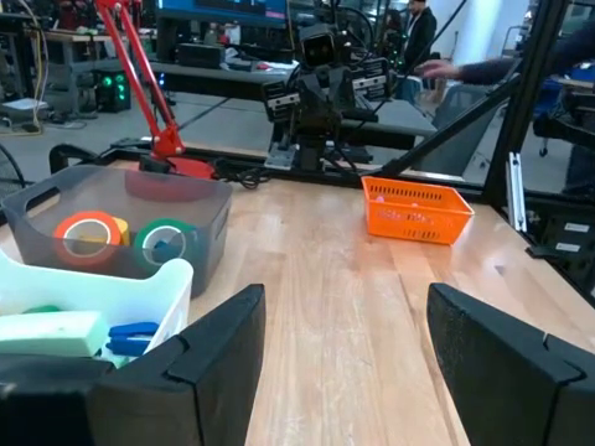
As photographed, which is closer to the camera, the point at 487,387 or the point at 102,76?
the point at 487,387

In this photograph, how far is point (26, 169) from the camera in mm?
2827

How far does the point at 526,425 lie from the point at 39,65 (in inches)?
180.49

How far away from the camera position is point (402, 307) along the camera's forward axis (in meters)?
0.423

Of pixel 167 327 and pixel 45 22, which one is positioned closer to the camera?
pixel 167 327

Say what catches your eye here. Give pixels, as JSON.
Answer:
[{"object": "yellow roll", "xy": [122, 228]}, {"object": "green roll", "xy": [161, 243]}, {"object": "orange roll", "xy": [89, 236]}]

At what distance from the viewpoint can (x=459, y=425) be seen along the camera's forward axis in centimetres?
29.1

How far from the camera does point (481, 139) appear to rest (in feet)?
4.200

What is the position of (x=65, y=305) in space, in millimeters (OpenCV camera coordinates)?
(-191, 68, 332)

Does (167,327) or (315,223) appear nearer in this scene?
(167,327)

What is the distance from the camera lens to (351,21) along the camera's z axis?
2.165ft

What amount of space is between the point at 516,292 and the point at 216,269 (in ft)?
1.167

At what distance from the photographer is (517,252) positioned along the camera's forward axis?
1.884ft

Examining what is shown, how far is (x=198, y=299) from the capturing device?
40.1cm

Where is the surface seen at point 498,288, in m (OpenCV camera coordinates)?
(0.244, 0.079, 0.477)

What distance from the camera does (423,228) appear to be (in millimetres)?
560

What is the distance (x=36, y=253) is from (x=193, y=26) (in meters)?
0.914

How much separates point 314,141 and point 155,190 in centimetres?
35.3
